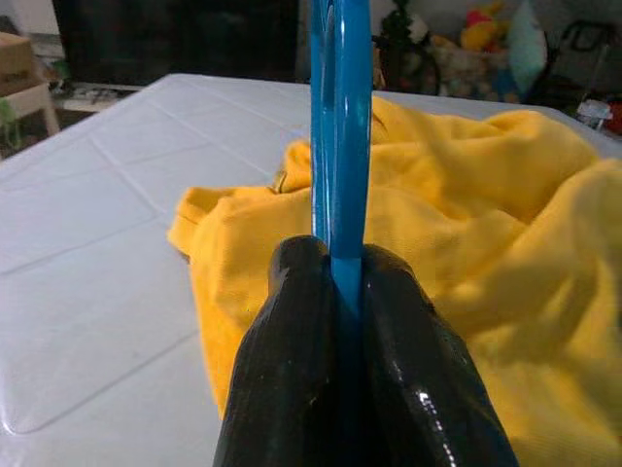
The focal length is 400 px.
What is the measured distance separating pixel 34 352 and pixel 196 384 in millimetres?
78

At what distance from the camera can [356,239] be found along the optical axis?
0.257ft

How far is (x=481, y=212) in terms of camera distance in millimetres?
189

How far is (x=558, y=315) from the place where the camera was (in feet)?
0.510

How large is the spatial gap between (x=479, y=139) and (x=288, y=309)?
163 millimetres

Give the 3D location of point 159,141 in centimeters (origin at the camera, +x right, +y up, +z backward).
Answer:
(-16.8, 10.0, -43.3)

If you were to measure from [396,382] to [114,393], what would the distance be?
153 mm

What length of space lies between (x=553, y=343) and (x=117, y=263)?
234mm

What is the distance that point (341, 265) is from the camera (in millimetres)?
78

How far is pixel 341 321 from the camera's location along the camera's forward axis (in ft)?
0.244

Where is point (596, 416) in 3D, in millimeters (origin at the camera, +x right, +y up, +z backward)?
(100, -65, -137)

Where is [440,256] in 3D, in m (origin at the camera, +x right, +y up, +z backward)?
(0.053, -0.010, -0.163)

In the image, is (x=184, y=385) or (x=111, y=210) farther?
(x=111, y=210)

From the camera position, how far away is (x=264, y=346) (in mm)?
62

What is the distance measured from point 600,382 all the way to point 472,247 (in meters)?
0.065

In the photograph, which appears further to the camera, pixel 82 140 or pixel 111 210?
pixel 82 140

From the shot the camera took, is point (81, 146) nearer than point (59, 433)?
No

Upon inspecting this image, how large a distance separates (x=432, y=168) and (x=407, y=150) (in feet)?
0.061

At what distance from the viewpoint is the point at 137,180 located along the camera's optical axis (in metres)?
0.347

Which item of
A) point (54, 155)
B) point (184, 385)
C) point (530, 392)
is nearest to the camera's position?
point (530, 392)

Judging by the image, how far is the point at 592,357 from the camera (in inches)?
5.73

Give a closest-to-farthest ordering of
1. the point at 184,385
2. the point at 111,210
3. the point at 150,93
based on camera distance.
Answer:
the point at 184,385 → the point at 111,210 → the point at 150,93

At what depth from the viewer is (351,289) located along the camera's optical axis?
0.250 feet
